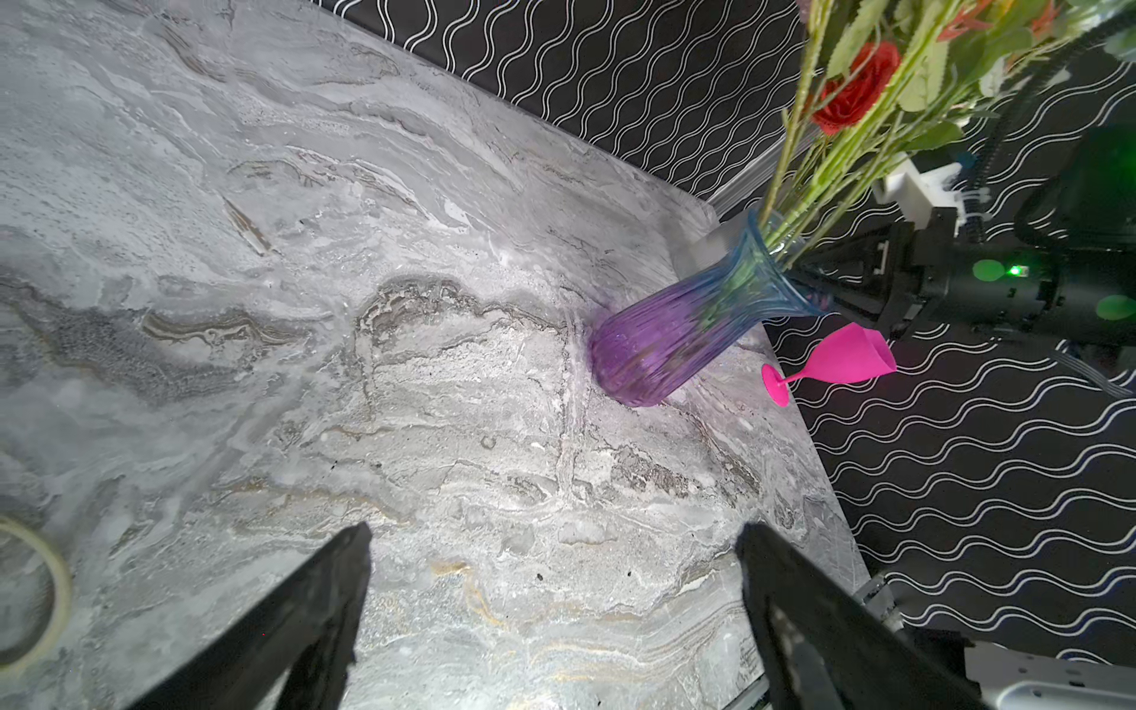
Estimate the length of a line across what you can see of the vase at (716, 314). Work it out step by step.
Actual size ≈ 21.1 cm
Endpoints: (609, 395), (779, 267)
Apparent size = √((779 − 609)² + (395 − 267)²) = 213 px
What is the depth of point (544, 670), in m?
0.29
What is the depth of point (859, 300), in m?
0.31
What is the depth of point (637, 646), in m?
0.34
